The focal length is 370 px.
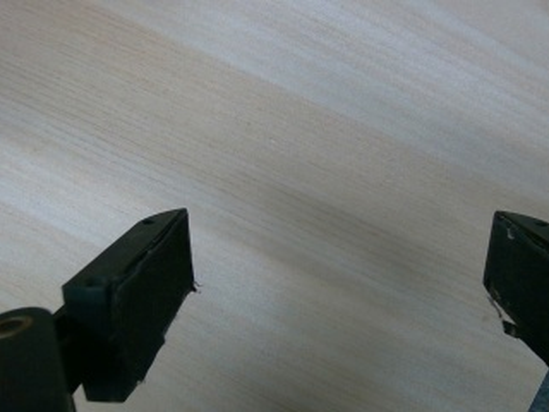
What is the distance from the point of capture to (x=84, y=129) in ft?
0.470

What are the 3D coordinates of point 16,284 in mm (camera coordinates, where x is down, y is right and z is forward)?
(30, -98, 150)

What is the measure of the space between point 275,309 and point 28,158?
0.108 meters

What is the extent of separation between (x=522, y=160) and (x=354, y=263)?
6.8cm

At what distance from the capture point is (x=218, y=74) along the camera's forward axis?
0.135 meters

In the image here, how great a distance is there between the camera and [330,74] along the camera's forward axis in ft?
0.425

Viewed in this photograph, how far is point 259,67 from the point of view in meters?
0.133

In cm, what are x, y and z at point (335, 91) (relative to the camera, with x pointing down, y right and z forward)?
(-4.0, 2.2, 13.0)

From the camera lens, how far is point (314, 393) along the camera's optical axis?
0.136m

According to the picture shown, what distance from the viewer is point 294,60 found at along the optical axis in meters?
0.131

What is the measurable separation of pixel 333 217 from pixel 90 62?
105mm

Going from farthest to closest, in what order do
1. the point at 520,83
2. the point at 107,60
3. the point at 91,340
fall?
1. the point at 107,60
2. the point at 520,83
3. the point at 91,340

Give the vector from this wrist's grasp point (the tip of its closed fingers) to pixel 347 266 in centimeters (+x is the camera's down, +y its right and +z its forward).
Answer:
(1.5, 0.8, 2.1)

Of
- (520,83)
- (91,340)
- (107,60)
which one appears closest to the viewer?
(91,340)

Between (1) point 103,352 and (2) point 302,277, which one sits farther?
(2) point 302,277

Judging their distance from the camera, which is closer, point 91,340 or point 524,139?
point 91,340

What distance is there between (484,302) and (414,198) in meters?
0.045

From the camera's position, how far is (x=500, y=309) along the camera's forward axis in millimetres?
123

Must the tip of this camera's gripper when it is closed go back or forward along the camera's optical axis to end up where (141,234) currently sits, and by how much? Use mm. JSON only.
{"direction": "back", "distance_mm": 28}

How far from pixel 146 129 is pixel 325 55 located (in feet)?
0.228

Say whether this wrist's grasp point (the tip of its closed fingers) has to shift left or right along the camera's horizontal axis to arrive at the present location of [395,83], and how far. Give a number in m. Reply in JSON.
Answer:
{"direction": "right", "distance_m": 0.024}

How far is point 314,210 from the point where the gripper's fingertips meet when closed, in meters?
0.022

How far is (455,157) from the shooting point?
4.91 inches

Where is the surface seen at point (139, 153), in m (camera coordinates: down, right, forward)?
(-0.019, -0.049, 0.141)

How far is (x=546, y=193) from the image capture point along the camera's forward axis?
12.1 cm

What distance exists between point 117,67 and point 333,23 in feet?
0.261

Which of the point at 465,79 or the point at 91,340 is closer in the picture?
the point at 91,340
